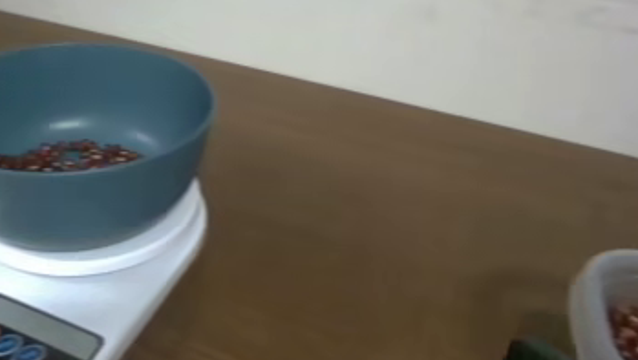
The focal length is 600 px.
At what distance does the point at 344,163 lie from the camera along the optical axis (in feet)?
1.673

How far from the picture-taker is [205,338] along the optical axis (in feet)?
1.061

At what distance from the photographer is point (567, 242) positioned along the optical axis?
1.524 feet

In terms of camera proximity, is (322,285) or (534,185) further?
(534,185)

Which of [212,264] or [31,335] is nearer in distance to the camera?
[31,335]

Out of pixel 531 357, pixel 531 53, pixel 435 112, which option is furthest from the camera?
pixel 435 112

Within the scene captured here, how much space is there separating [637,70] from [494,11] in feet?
0.427

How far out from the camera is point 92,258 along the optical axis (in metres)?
0.305

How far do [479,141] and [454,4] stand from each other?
131 mm

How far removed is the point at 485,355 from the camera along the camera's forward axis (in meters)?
0.353

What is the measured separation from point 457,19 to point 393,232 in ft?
0.823

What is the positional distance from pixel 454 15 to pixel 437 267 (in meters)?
0.276

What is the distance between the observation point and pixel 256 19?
63.1cm

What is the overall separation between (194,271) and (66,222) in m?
0.107

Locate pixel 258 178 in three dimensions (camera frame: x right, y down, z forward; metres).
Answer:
(-0.049, -0.002, 0.469)

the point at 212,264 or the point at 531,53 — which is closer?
the point at 212,264

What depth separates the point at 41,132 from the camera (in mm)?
380

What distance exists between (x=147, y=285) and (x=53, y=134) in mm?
142

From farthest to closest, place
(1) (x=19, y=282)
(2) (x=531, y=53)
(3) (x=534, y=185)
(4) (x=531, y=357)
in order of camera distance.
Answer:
(2) (x=531, y=53)
(3) (x=534, y=185)
(1) (x=19, y=282)
(4) (x=531, y=357)

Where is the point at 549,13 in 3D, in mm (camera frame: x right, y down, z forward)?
(202, -149, 560)

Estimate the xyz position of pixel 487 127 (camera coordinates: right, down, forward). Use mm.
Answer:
(161, -53, 612)

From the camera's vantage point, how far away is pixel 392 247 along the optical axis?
1.385 feet

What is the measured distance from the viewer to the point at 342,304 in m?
0.367
